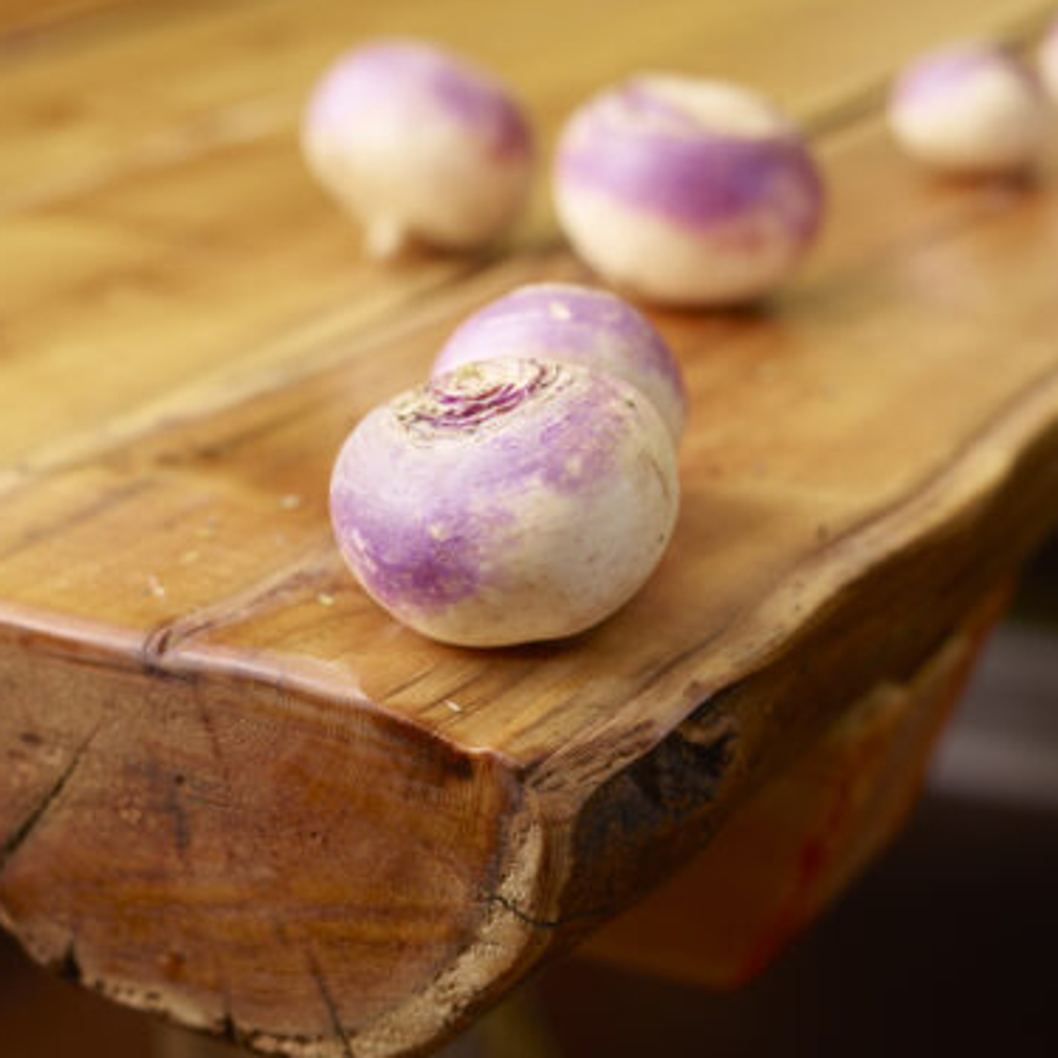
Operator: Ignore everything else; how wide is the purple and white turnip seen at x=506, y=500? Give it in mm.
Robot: 75 millimeters
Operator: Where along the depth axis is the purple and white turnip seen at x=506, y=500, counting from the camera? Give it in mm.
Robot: 688 millimeters
